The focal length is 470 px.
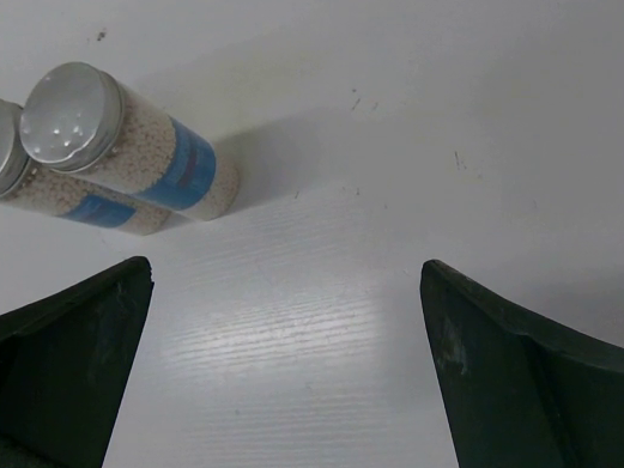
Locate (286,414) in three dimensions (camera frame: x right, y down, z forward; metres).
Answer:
(-0.017, 0.123, 0.325)

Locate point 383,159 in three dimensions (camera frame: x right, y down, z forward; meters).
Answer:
(0.051, -0.053, 0.332)

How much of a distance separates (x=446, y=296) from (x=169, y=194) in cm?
22.0

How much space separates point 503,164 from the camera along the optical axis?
306 mm

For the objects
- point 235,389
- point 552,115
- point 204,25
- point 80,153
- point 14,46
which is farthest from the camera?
point 14,46

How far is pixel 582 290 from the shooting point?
281 millimetres

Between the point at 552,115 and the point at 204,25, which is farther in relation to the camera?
the point at 204,25

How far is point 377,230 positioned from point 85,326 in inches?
9.43

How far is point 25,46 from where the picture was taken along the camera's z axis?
18.70 inches

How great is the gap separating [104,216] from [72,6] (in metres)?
0.28

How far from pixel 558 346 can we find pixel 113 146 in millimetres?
225

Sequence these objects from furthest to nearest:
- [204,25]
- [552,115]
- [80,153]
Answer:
[204,25], [552,115], [80,153]

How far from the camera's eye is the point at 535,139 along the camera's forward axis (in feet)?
0.99

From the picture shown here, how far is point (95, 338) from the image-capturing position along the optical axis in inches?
4.45

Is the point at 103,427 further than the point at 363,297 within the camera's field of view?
No

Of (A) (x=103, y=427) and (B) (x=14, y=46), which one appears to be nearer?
(A) (x=103, y=427)

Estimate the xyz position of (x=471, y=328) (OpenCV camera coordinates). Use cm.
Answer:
(3.5, 2.1, 10.4)

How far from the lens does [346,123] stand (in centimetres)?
34.6

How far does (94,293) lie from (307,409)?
0.24m

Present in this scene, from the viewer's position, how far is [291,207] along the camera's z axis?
0.35 m

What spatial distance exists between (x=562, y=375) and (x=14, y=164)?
27.2 centimetres

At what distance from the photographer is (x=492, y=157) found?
30.9cm

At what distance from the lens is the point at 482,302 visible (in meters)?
0.10
